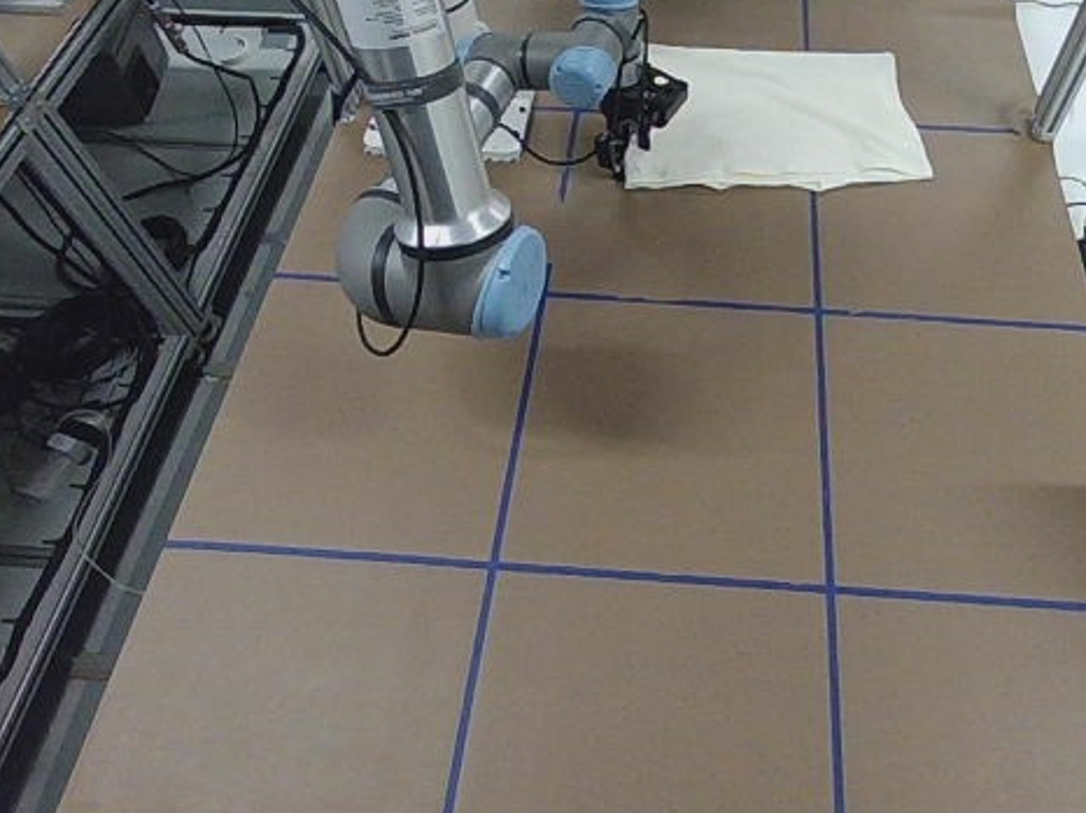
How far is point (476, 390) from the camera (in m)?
1.161
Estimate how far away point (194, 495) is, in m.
1.067
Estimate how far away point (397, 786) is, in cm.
89.1
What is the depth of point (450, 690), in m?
0.942
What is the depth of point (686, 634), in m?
0.979
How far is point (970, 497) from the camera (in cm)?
107.7
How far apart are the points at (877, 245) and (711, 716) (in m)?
0.720
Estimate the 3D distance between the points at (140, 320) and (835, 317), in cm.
168.9
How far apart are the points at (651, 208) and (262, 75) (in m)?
1.849
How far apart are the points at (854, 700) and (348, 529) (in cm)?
62.2
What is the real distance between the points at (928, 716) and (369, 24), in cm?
87.9
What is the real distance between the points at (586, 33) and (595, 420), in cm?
50.1
